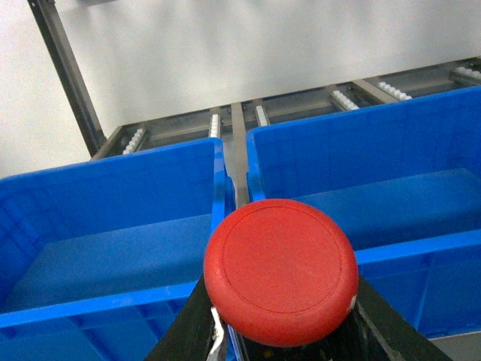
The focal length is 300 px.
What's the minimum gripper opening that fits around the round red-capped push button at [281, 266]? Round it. 3 centimeters
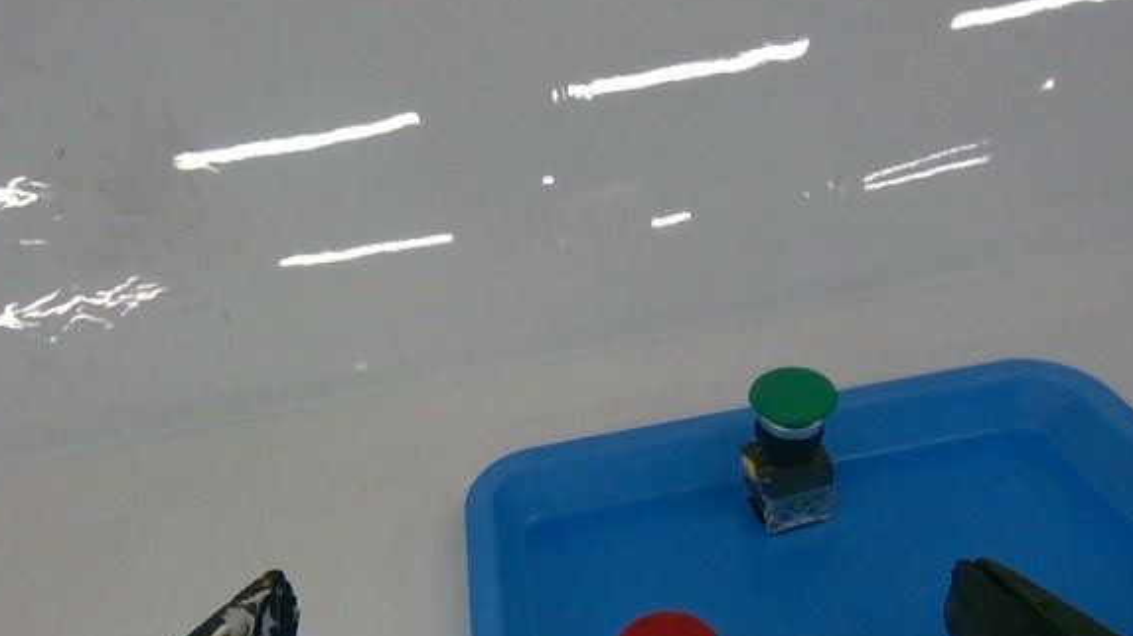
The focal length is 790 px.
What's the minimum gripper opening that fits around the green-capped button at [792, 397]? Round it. 4 centimeters
